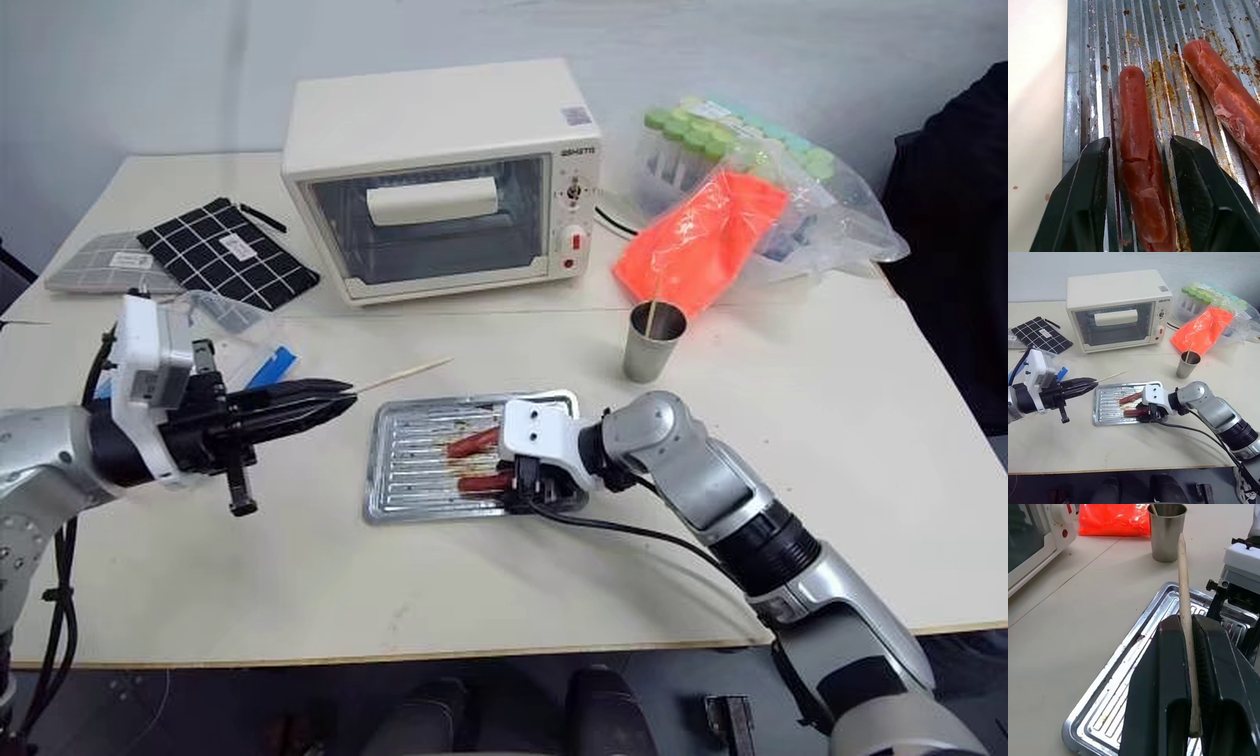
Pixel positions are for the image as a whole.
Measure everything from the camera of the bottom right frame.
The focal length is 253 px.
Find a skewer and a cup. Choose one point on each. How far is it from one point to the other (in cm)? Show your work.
Skewer: at (1184, 607), depth ≈ 9.8 cm
Cup: at (1167, 530), depth ≈ 40.0 cm
Difference across the image ≈ 12.4 cm
Depth difference = 40.0 - 9.8 = 30.2 cm
Distance = √(difference across the image² + depth difference²) = √(12.4² + 30.2²) = 32.6 cm
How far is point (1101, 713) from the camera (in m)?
0.24
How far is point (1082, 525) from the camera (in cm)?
50.6
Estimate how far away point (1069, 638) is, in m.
0.31
